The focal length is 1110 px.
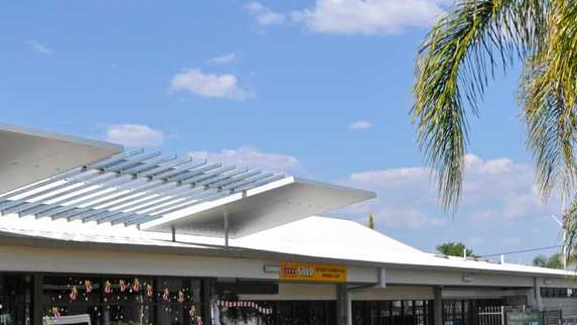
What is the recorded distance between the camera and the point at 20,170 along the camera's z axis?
1851cm

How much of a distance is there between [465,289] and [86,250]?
2068 cm

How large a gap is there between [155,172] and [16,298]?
356 centimetres

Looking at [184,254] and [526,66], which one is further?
[184,254]

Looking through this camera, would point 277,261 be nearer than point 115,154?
No

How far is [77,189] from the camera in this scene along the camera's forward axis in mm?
22842

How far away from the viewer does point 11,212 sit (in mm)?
24824

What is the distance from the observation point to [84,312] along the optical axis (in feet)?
72.5

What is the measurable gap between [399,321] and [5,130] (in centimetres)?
2197

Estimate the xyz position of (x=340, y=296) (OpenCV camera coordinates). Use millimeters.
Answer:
(1447, 3666, 30630)

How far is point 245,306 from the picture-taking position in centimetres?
2868

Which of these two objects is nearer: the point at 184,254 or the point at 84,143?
the point at 84,143

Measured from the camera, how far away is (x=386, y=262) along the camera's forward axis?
31.2 metres

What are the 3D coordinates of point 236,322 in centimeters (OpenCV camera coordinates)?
(-131, 400, 2810)

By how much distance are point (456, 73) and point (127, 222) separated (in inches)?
606

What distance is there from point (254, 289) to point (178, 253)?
487 cm

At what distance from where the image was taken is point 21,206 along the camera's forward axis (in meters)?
24.4

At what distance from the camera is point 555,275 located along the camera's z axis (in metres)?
43.7

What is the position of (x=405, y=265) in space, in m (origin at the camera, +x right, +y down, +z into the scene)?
(3.38, 2.98, 32.05)

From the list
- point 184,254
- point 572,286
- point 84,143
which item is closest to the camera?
point 84,143

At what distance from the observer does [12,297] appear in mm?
21098

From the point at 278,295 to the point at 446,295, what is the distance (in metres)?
10.3

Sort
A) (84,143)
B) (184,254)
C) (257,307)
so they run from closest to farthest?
1. (84,143)
2. (184,254)
3. (257,307)
